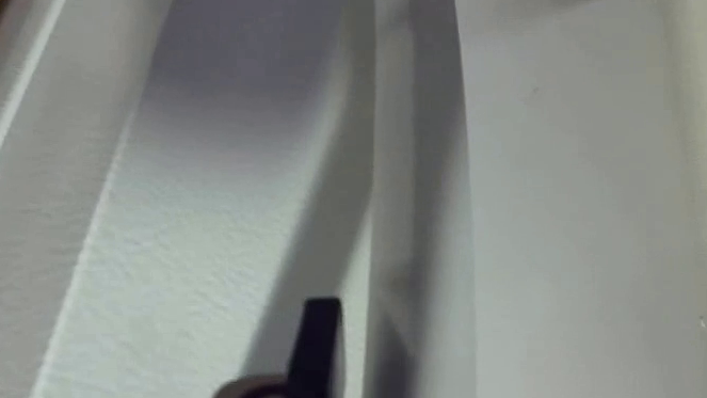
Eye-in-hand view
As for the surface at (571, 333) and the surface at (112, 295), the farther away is the surface at (571, 333).
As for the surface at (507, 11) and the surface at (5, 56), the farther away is the surface at (507, 11).
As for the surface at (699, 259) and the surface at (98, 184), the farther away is the surface at (699, 259).
